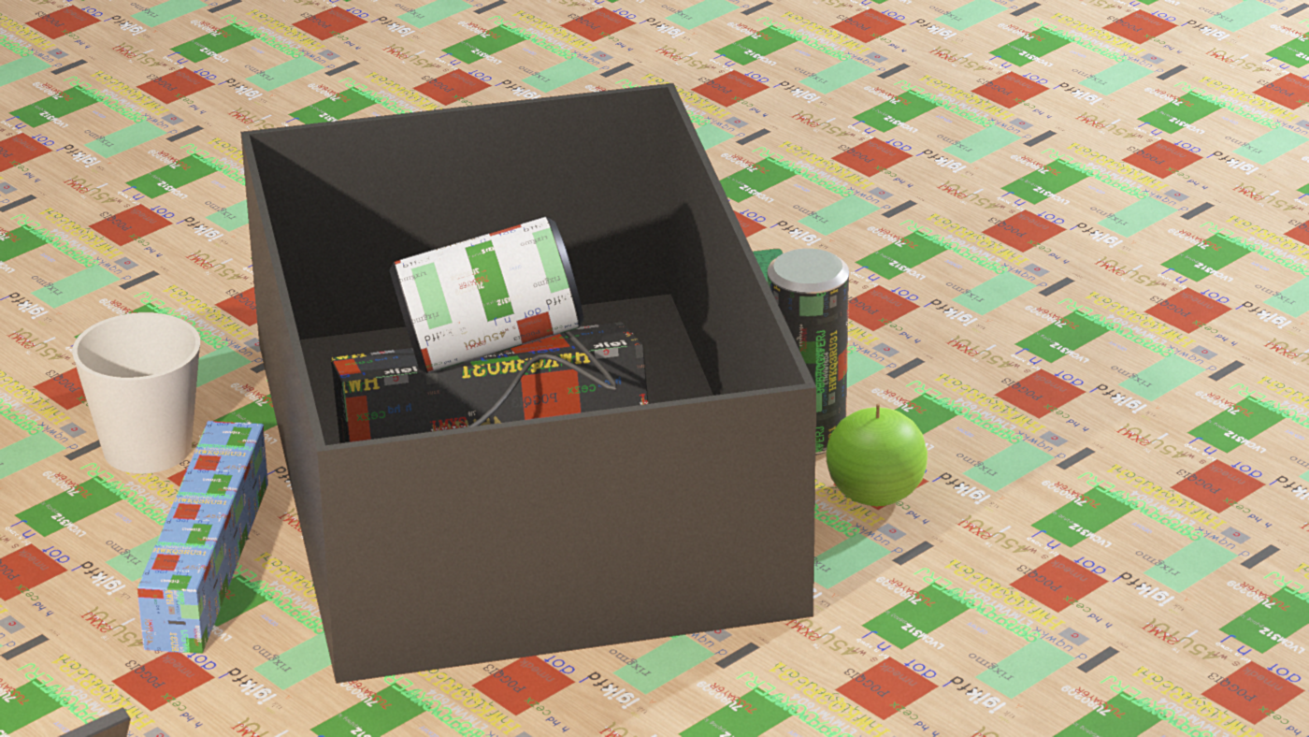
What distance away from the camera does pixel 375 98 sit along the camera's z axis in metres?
2.797

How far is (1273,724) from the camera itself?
2.112 metres

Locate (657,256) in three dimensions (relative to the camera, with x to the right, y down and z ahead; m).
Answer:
(0.002, -0.079, 2.515)

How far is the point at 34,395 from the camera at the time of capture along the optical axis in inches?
96.01

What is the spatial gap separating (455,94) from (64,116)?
307 millimetres

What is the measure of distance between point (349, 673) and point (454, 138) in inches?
17.37

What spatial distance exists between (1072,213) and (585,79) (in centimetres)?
42.8

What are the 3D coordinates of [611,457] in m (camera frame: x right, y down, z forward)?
(-0.025, 0.053, 2.114)

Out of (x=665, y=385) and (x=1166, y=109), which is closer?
(x=665, y=385)

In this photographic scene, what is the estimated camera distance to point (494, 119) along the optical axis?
95.62 inches

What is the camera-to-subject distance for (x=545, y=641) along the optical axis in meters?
2.176

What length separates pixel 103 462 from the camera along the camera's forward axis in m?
2.367

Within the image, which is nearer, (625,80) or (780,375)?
(780,375)

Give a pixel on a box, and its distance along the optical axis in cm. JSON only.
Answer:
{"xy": [203, 538], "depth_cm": 220.7}

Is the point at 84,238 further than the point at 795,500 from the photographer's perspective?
Yes

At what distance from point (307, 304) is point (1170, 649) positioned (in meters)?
0.670

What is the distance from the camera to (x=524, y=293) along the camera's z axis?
223.3cm

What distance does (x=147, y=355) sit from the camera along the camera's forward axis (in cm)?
238.1
